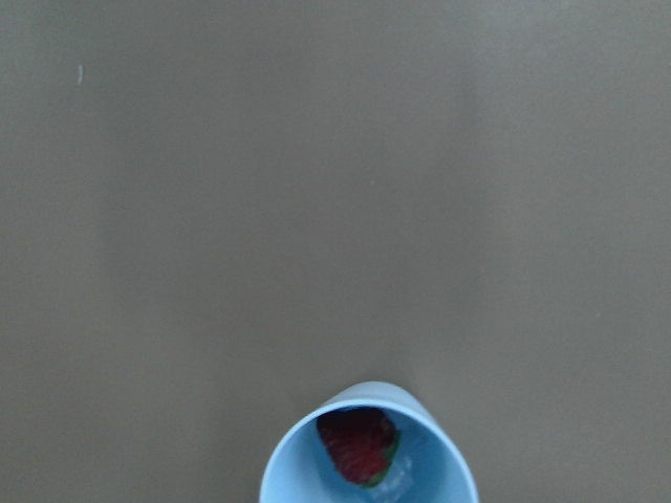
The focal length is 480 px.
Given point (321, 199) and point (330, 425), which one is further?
point (321, 199)

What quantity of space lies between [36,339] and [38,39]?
0.575ft

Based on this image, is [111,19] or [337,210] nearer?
[337,210]

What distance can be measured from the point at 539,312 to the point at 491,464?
80 mm

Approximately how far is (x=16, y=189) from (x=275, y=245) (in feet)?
0.516

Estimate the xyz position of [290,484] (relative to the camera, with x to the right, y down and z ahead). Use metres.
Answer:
(-0.019, 0.095, 0.197)

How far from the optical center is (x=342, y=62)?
0.263 m

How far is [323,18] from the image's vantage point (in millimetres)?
266

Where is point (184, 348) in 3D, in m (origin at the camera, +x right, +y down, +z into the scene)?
(-0.083, 0.054, 0.265)

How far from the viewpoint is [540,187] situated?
0.248m

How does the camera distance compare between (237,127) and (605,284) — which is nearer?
(605,284)

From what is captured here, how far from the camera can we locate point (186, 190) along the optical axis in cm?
26.9

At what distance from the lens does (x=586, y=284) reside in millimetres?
243

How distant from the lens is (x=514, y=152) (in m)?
0.251

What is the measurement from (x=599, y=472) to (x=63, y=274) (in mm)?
302

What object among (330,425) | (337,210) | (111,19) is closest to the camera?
(330,425)

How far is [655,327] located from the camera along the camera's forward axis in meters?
0.238

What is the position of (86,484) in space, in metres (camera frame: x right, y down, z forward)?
(-0.138, 0.130, 0.266)

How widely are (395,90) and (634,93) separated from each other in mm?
121

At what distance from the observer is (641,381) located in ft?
0.780

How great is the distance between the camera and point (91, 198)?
275 mm

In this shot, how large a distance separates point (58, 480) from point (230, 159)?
20.2 centimetres

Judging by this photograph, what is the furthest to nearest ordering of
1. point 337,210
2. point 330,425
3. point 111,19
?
point 111,19, point 337,210, point 330,425
